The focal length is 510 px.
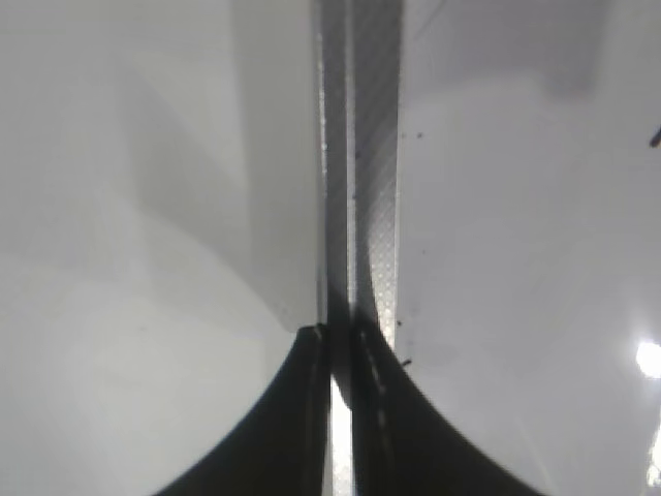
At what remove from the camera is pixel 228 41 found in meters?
0.104

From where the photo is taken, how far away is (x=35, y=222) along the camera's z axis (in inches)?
4.63

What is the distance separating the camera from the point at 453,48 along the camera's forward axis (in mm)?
100

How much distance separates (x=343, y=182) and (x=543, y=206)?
46 mm

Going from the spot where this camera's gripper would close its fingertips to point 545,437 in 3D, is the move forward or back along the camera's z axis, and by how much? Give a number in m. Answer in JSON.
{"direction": "forward", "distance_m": 0.027}

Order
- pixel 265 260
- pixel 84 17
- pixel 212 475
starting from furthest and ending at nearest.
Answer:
pixel 265 260
pixel 84 17
pixel 212 475

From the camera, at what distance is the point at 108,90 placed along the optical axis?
107 millimetres

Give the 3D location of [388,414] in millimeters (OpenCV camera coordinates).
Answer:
(9, 29, 81)

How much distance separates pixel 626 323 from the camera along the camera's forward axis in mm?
130

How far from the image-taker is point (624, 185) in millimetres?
114

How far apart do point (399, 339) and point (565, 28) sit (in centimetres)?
7.8

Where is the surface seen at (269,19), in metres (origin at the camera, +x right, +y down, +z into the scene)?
(-0.012, -0.042, 0.102)

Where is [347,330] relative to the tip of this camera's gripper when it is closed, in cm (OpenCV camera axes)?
(0.1, -1.1, 0.3)

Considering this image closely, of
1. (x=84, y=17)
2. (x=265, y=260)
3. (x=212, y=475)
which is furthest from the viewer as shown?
(x=265, y=260)

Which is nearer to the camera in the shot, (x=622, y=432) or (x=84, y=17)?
(x=84, y=17)

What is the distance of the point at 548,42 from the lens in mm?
101

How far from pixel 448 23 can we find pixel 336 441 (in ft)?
0.342

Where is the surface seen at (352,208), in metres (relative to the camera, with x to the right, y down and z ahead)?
(0.005, -0.005, 0.111)

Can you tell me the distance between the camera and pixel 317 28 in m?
0.099

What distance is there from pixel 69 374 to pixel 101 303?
2.4 cm

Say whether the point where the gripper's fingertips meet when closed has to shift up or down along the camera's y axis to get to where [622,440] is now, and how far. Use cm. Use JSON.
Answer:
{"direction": "down", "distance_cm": 2.5}

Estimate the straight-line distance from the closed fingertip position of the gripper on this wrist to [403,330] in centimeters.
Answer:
2.0

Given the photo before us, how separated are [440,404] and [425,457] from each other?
0.073 metres

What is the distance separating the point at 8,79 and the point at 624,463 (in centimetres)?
19.0

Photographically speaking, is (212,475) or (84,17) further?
(84,17)

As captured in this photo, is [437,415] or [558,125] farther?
[558,125]

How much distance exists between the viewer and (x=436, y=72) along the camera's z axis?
0.101 metres
